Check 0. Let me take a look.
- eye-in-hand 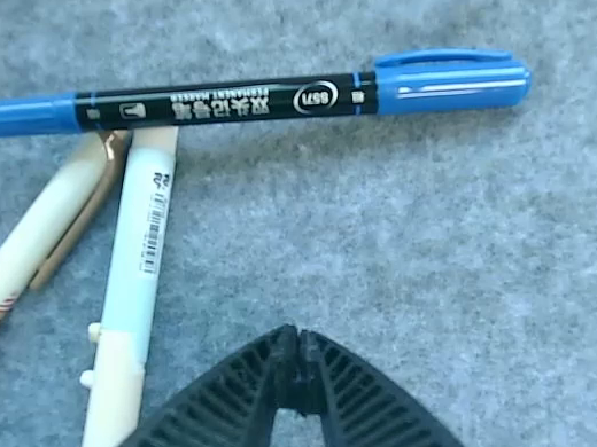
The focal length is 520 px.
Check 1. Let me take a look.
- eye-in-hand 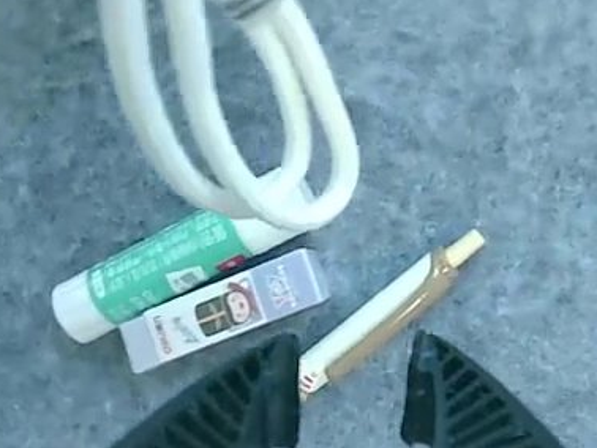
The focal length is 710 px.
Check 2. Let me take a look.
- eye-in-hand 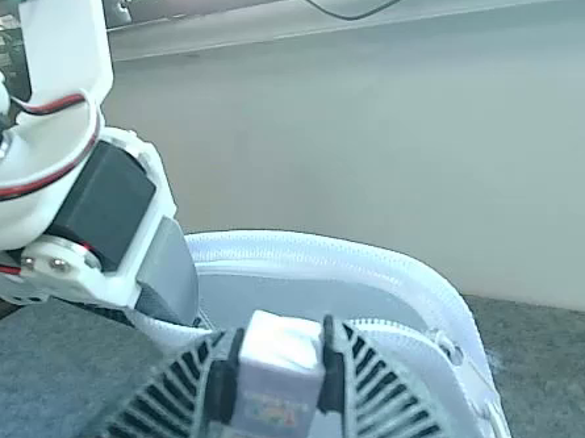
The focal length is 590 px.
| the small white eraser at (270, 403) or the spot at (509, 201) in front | small white eraser at (270, 403) |
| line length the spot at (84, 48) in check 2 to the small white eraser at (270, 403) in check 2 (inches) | 5.2 |
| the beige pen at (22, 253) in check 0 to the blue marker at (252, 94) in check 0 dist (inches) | 3.0 |
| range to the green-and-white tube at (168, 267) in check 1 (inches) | 8.3 |
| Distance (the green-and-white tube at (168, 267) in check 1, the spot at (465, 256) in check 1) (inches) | 3.4 |
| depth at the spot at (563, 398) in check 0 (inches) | 4.9 |
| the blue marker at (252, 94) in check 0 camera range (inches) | 5.2 |
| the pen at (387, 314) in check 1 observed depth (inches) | 8.1 |
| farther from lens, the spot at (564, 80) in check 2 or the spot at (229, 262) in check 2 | spot at (564, 80) in check 2 |
